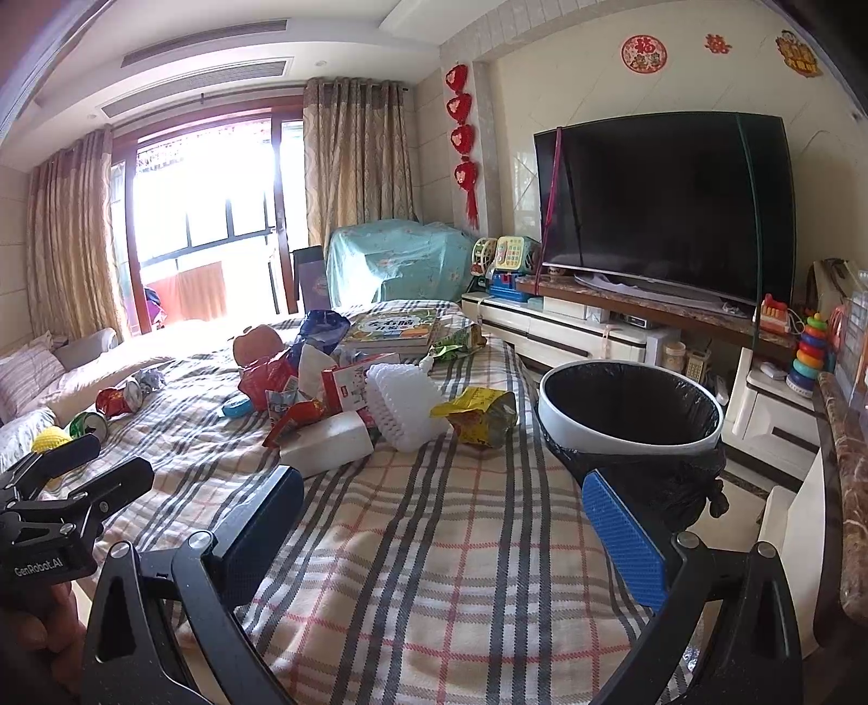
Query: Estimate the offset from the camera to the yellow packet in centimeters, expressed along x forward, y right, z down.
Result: [27.8, 3.4, 3.6]
